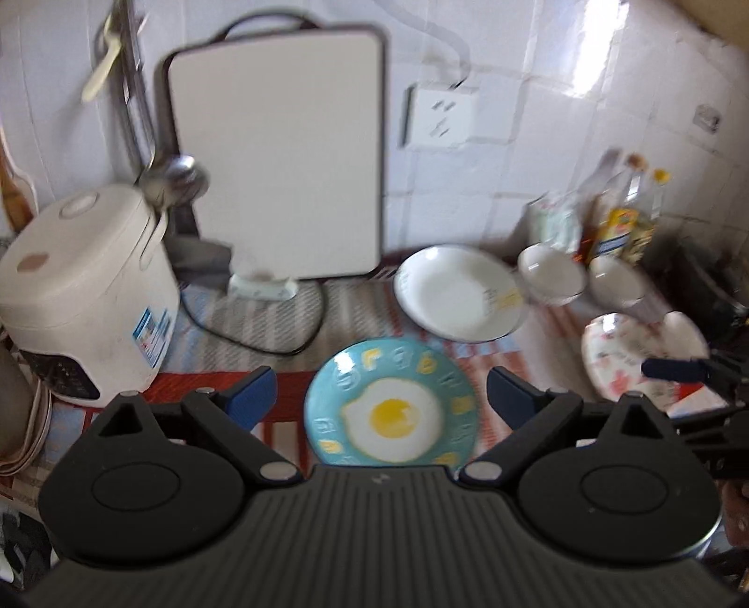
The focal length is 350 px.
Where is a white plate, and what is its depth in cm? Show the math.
Location: (461, 294)
Endpoints: (399, 269), (522, 318)
Apparent size = sqrt((522 - 399)^2 + (318 - 269)^2) = 132 px
True size: about 20.1 cm
Distance = focal length * true size / apparent size = 350 * 20.1 / 132 = 53.3 cm
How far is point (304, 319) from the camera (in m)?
0.490
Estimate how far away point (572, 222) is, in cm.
56.9
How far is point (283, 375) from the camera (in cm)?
42.2
